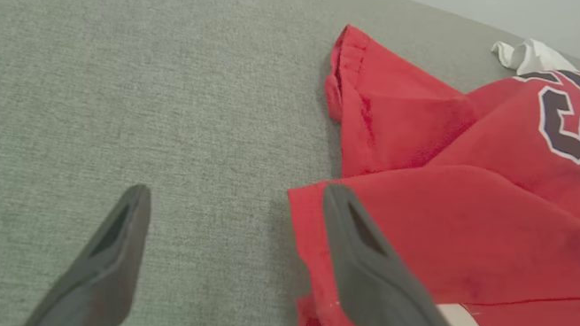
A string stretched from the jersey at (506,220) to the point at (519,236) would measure 1.1 cm.
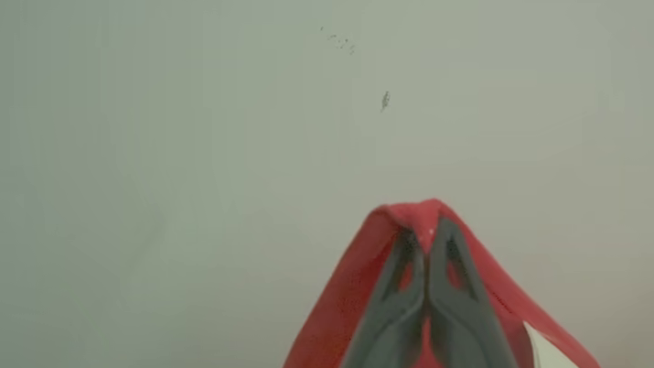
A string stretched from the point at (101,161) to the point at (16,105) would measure 3.8 cm.
